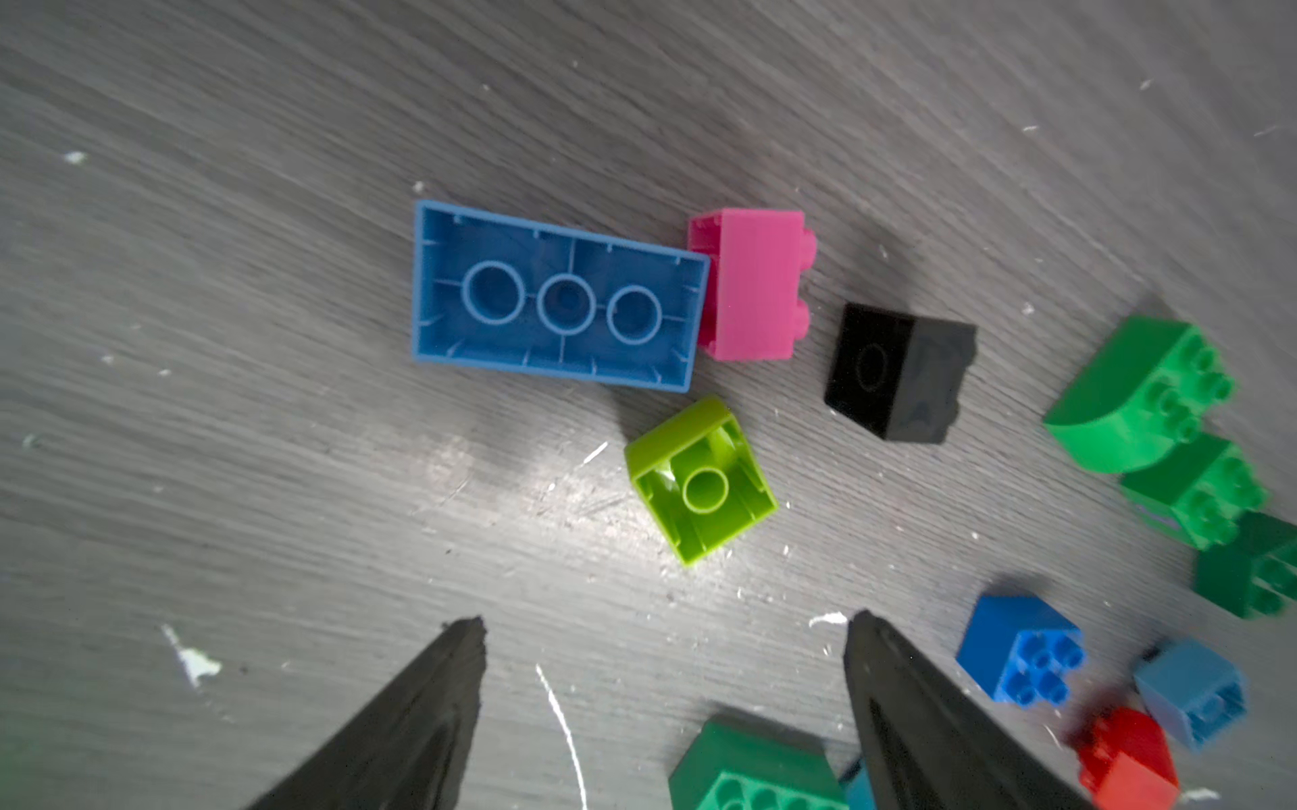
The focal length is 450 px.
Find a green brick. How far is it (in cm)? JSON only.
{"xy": [696, 474], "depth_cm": 12.3}
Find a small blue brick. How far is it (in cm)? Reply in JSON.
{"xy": [1020, 651], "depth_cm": 17.4}
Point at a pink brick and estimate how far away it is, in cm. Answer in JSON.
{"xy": [758, 246], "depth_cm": 9.9}
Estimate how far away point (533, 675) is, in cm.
15.5
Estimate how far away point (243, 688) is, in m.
0.136
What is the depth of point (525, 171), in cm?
11.4
